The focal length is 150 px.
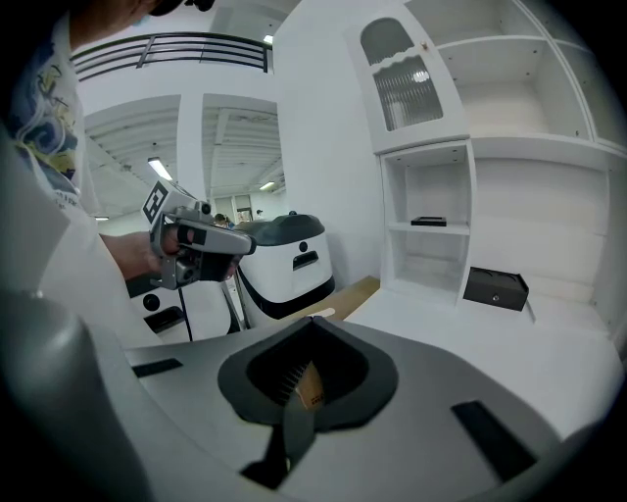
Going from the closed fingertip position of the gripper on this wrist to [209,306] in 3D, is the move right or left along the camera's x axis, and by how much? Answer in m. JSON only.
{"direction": "left", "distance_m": 0.389}

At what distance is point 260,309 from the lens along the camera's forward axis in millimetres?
697

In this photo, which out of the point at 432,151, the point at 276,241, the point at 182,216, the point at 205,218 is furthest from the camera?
the point at 276,241

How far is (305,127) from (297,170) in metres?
0.36

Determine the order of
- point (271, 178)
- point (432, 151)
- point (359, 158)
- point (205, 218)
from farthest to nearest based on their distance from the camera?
1. point (271, 178)
2. point (359, 158)
3. point (432, 151)
4. point (205, 218)

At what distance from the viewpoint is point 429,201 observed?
51.5cm

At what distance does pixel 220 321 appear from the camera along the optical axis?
47.7 centimetres

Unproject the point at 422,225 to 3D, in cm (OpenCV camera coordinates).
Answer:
(33.7, -6.9, 40.3)

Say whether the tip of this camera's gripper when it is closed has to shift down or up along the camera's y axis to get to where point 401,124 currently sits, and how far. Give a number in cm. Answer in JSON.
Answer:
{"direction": "up", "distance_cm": 43.1}

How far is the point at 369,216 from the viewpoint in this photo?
0.79 m

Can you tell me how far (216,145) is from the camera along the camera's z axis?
77.96 inches

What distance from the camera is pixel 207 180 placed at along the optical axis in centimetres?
342.6

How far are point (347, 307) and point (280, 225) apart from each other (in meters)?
0.47

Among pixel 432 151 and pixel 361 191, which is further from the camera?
pixel 361 191

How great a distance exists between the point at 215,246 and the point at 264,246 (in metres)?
0.51

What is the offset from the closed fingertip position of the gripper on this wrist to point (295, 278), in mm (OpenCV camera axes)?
(-90, 99, 611)

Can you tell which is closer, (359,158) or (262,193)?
(359,158)

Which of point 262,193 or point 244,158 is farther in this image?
point 262,193

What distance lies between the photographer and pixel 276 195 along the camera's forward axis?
13.136 feet

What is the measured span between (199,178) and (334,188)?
1086mm

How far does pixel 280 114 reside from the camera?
123.0 cm

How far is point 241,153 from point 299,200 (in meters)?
2.61

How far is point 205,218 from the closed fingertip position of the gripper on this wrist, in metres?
0.22

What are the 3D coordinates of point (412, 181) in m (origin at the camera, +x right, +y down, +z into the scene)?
(0.425, -0.288, 0.546)

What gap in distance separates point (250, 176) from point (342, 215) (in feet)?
12.99

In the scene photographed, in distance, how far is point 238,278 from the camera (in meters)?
0.81

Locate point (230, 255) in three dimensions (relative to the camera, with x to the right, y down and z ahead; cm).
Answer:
(-12.0, 1.0, 19.6)
